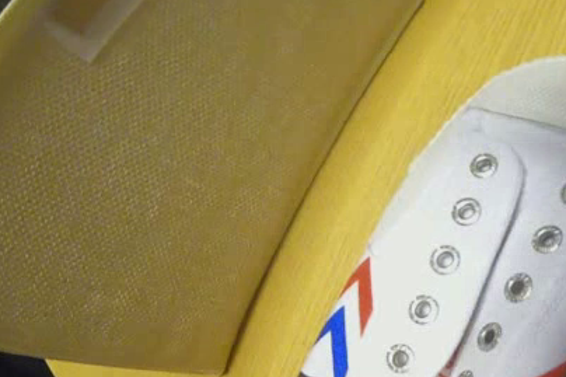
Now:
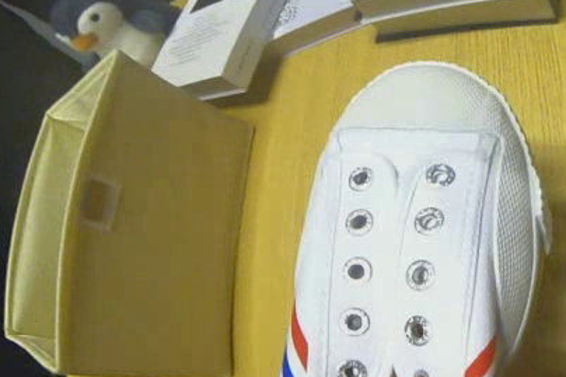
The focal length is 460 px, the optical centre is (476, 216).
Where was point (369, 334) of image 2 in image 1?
moved
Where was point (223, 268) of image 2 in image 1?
[274, 202]
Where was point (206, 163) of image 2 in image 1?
[331, 17]
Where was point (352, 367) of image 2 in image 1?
moved
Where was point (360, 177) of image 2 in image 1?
moved
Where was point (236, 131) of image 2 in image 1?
out of view
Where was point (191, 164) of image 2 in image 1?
[305, 7]
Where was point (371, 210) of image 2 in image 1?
moved
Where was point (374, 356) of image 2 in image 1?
moved
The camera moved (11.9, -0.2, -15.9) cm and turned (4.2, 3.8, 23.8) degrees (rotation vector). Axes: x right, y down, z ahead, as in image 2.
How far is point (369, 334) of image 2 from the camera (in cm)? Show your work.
Same point in image 1: it moved, so can't triangulate
Estimated depth: about 12.2 cm
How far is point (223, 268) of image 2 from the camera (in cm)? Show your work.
Same point in image 1: (274, 202)
Lens distortion: too large to triangulate
Estimated depth: about 36.3 cm
